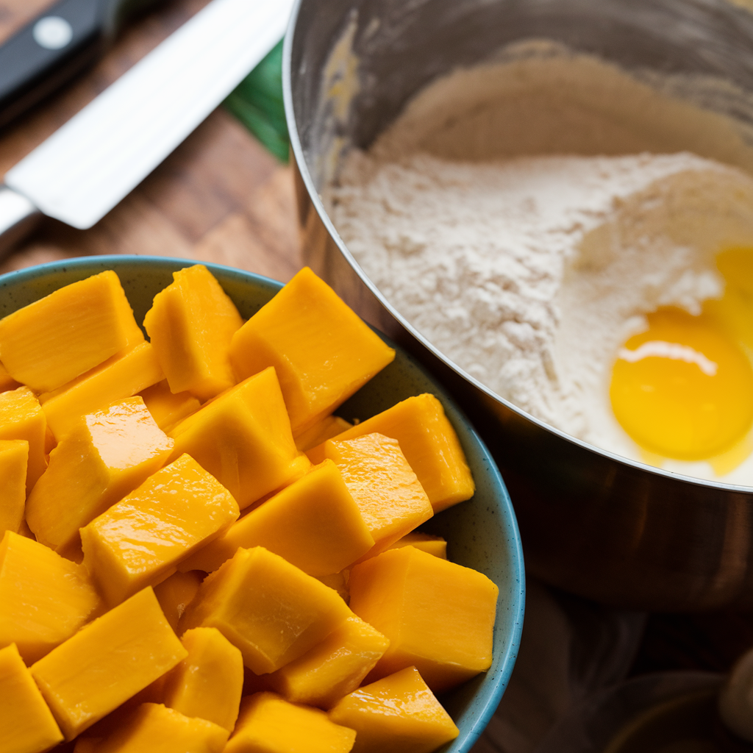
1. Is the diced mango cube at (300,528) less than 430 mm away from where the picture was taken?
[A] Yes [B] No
A
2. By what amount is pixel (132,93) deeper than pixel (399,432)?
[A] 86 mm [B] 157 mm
A
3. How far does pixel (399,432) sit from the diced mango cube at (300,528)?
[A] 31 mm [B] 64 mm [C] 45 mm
A
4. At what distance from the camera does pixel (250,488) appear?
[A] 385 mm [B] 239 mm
B
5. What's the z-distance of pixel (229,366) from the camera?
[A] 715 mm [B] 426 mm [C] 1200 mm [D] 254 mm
D
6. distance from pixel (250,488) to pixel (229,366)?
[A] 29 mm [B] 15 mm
A
